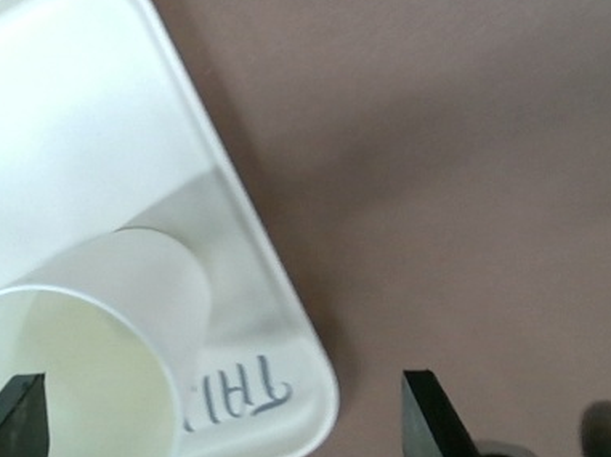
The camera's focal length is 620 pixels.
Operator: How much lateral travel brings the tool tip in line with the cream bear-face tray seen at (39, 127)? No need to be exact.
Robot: 3 in left
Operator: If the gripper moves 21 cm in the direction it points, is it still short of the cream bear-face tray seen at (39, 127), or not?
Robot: No
